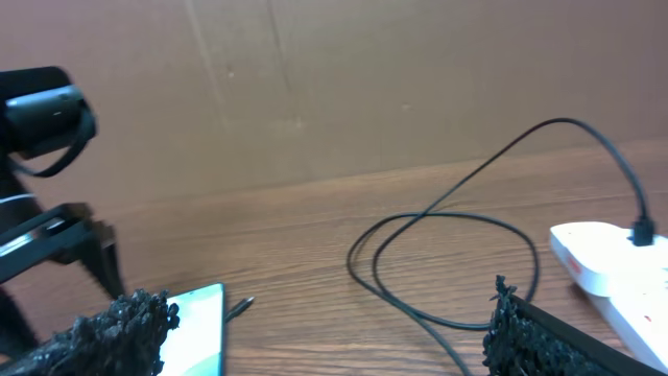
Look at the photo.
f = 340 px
> How far would my fingertips travel in a straight line to get to the stubby black connector at (643, 225)? Give it in m. Tell me briefly.
The stubby black connector at (643, 225) sits 0.312 metres from the gripper's fingertips.
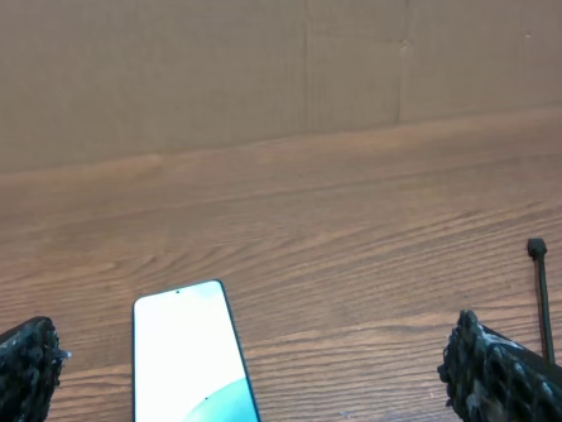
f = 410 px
> How far would my fingertips travel in a straight line to get to the phone at (192, 388)? Give it in m. Tell me briefly.
The phone at (192, 388) sits 0.194 metres from the gripper's fingertips.
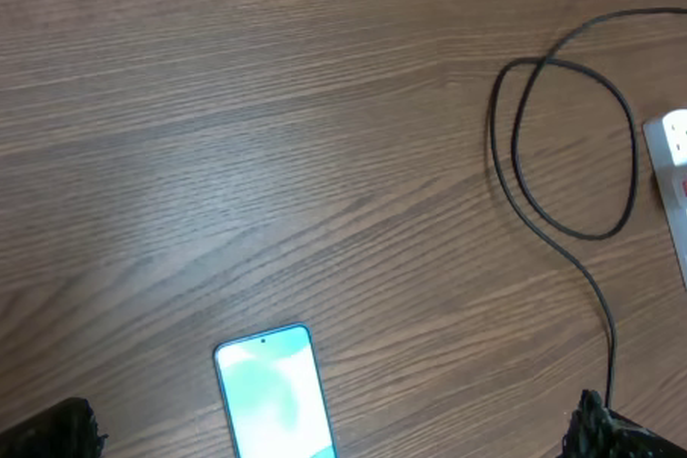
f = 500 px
> How far would my fingertips travel in a straight line to get to the phone at (264, 363)? Give it in m. Tell me briefly.
The phone at (264, 363) sits 0.292 metres from the gripper's fingertips.
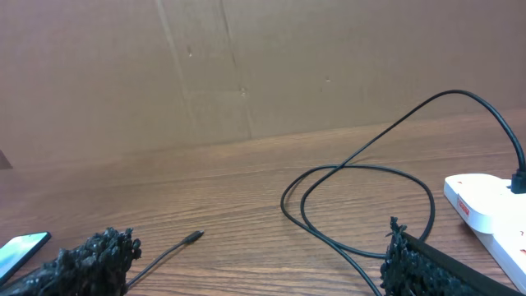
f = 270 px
> How far would my fingertips travel in a straight line to get to the stubby black connector at (519, 177)? Give it in m. Tell me briefly.
The stubby black connector at (519, 177) sits 0.315 metres from the gripper's fingertips.
